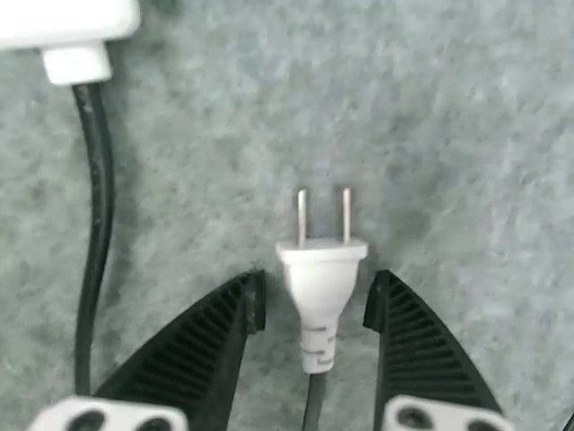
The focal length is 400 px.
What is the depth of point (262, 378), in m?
0.13
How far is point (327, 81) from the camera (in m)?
0.11
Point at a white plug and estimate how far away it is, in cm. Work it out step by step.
Pixel: (319, 267)
Opposite edges: (286, 287), (357, 270)
Apparent size = sqrt((357 - 286)^2 + (287 - 270)^2) = 73 px
Actual size: about 2.1 cm
Distance from the camera = focal length * actual size / apparent size = 400 * 2.1 / 73 = 11.5 cm
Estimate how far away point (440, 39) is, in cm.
11.1
